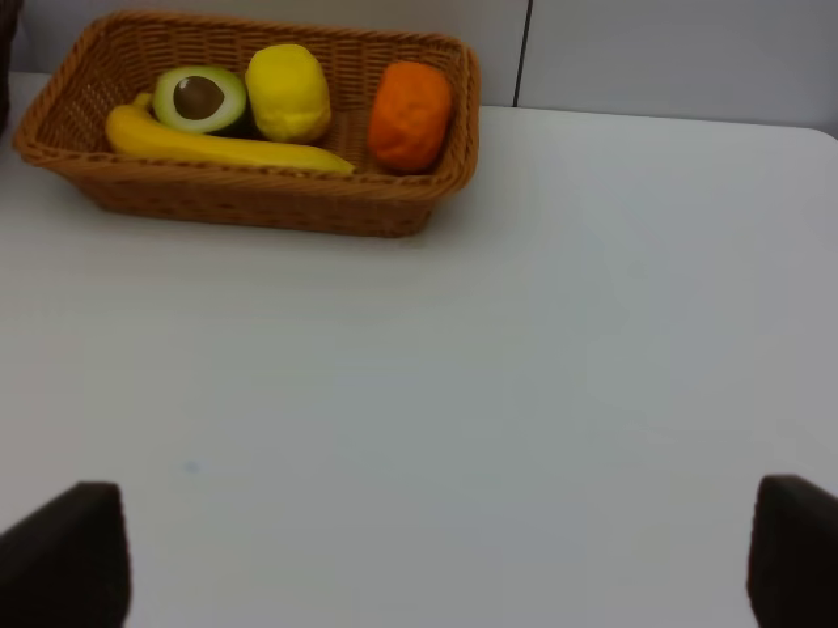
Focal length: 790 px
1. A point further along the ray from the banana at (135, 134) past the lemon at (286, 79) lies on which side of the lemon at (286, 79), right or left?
Right
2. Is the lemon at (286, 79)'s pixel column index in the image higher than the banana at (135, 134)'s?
Yes
